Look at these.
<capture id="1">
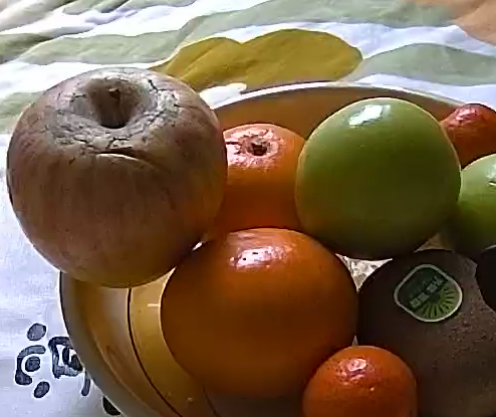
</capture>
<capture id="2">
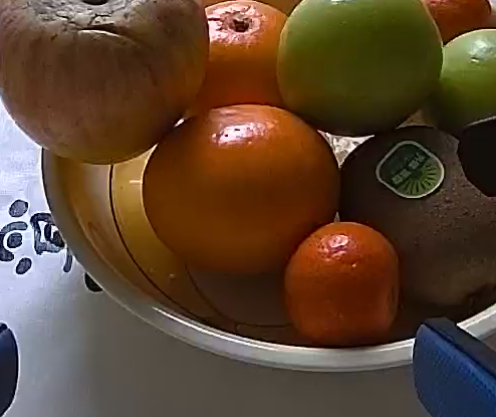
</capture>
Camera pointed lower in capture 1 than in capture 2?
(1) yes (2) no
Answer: (2) no
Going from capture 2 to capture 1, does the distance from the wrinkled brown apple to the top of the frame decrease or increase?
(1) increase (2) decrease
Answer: (1) increase
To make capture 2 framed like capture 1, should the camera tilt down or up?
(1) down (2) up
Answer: (2) up
